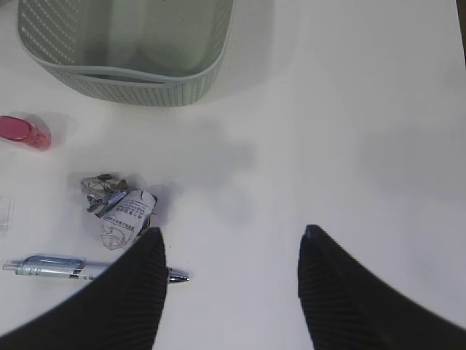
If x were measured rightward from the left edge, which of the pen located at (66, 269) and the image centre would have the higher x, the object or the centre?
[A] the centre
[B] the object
[A] the centre
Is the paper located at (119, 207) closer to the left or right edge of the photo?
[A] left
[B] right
[A] left
